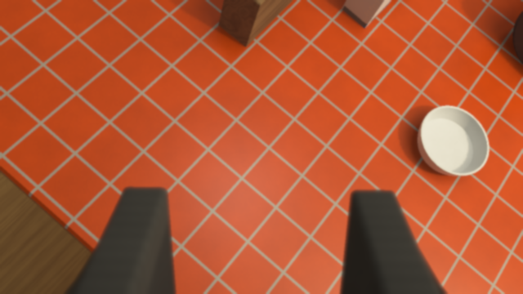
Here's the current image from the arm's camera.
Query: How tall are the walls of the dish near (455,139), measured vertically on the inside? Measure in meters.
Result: 0.012
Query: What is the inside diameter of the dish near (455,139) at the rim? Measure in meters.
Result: 0.052
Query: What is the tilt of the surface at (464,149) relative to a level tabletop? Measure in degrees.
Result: 0
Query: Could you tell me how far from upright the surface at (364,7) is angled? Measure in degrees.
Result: 0
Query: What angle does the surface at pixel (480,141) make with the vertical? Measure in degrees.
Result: 17
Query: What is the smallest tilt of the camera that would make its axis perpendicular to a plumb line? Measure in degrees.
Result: 66
